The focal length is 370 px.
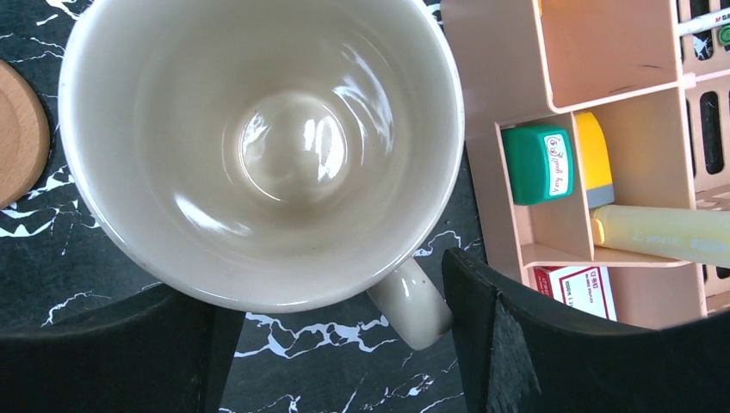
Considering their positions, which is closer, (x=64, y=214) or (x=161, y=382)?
(x=161, y=382)

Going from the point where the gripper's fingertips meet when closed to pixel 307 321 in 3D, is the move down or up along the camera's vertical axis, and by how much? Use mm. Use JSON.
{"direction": "down", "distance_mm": 53}

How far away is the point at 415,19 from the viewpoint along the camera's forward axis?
9.3 cm

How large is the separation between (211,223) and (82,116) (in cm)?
4.3

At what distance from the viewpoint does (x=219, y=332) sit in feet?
0.370

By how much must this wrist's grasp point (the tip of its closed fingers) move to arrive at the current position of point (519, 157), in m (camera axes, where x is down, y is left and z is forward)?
(-0.045, -0.087, 0.042)

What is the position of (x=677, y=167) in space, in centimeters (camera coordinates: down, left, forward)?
(-2.0, -14.2, 16.8)

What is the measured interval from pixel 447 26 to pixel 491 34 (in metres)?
0.052

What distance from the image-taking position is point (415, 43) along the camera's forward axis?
9.9 cm

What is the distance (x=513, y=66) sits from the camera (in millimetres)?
170

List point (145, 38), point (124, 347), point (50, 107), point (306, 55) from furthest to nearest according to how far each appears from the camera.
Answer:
point (50, 107) > point (306, 55) > point (145, 38) > point (124, 347)

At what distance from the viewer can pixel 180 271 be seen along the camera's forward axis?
0.292 feet

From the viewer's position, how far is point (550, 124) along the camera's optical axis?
189 millimetres

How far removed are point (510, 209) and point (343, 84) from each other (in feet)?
0.403

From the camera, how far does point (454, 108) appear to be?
3.85 inches

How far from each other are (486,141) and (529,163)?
0.105 feet

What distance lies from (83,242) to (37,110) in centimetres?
7.4

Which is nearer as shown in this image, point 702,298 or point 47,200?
point 702,298

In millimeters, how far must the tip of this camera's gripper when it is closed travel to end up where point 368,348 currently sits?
120

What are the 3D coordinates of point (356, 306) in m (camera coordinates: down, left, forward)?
(0.062, 0.006, 0.240)

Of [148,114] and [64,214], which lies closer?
[148,114]

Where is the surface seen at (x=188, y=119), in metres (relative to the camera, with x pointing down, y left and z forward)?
(-0.028, 0.055, 0.115)

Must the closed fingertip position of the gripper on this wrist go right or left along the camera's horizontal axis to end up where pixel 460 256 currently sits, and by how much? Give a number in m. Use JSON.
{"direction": "right", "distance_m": 0.040}

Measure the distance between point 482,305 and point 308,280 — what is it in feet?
0.156

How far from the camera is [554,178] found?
181 millimetres

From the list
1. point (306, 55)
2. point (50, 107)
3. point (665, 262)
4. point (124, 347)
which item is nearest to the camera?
point (124, 347)

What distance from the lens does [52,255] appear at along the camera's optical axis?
8.23 inches
